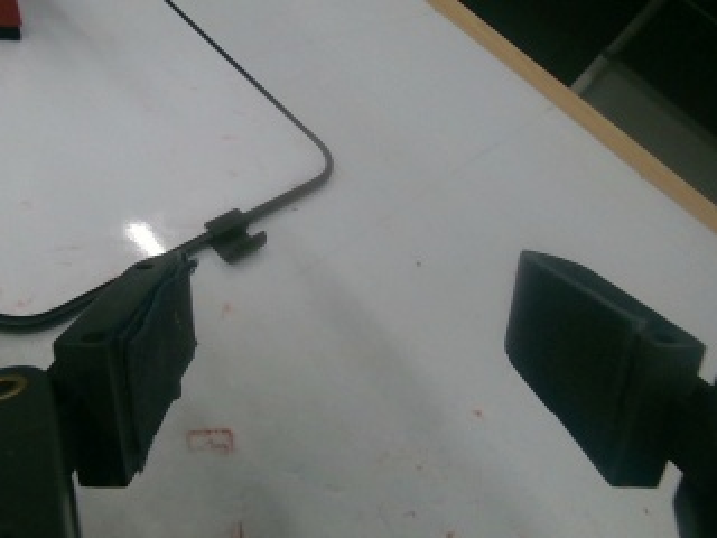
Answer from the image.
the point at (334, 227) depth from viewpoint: 21cm
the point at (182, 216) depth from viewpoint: 18cm
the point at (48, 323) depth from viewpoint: 14cm
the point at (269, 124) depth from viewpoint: 23cm
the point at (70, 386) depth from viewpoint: 6cm
